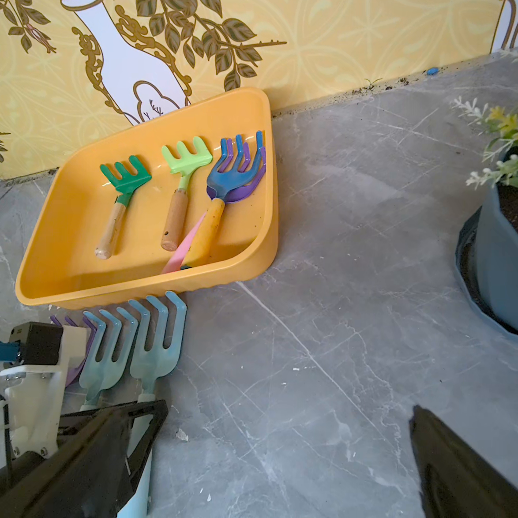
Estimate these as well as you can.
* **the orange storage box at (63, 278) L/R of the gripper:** left
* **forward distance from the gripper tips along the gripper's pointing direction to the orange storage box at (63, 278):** 311 millimeters
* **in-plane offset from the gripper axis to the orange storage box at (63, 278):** 287 millimeters to the left / 136 millimeters down
